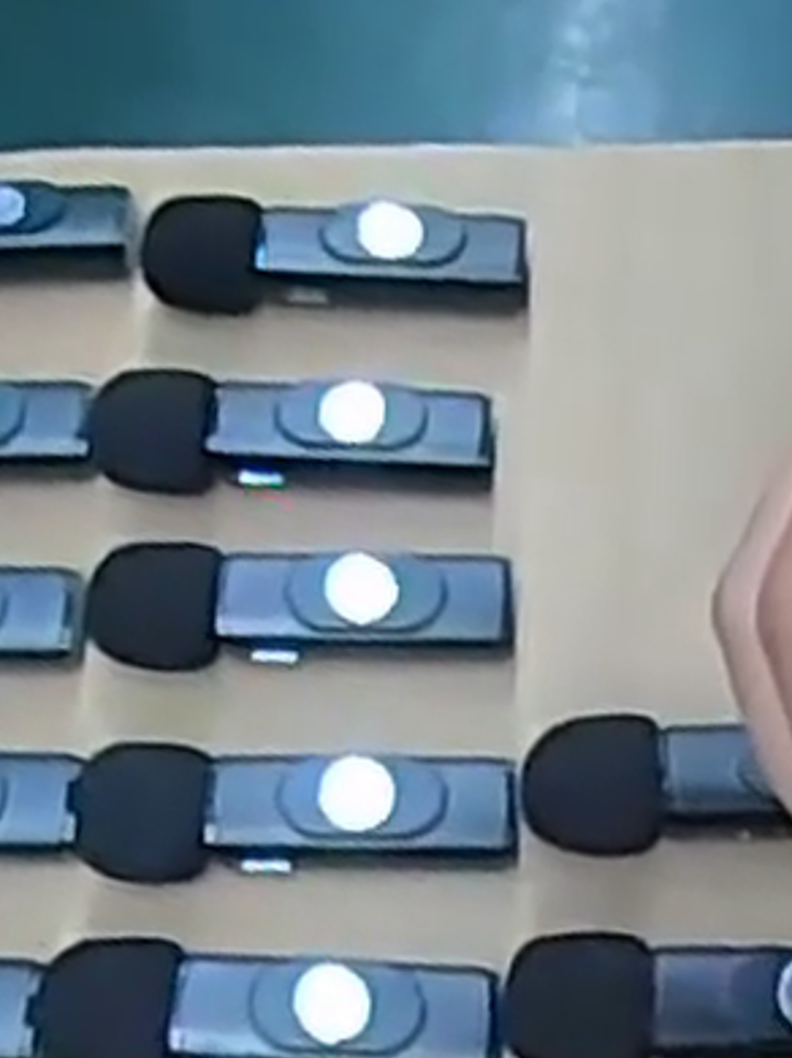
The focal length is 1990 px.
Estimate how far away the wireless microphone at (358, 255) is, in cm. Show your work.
Edge pixels: (139, 255), (527, 255)
Actual size parallel to the image plane ≈ 6.6 cm
Apparent size = 527 - 139 = 388 px
Depth = focal length * actual size / apparent size = 1990 * 6.6 / 388 = 33.9 cm
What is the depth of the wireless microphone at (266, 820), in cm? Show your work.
Edge pixels: (71, 811), (516, 811)
Actual size parallel to the image plane ≈ 6.5 cm
Apparent size = 516 - 71 = 445 px
Depth = focal length * actual size / apparent size = 1990 * 6.5 / 445 = 29.1 cm
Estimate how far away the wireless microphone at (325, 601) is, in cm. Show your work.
Edge pixels: (84, 610), (513, 607)
Actual size parallel to the image plane ≈ 6.6 cm
Apparent size = sqrt((513 - 84)^2 + (610 - 607)^2) = 429 px
Depth = focal length * actual size / apparent size = 1990 * 6.6 / 429 = 30.6 cm
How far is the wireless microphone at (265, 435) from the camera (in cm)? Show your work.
Edge pixels: (86, 432), (495, 435)
Actual size parallel to the image plane ≈ 6.6 cm
Apparent size = sqrt((495 - 86)^2 + (435 - 432)^2) = 409 px
Depth = focal length * actual size / apparent size = 1990 * 6.6 / 409 = 32.1 cm
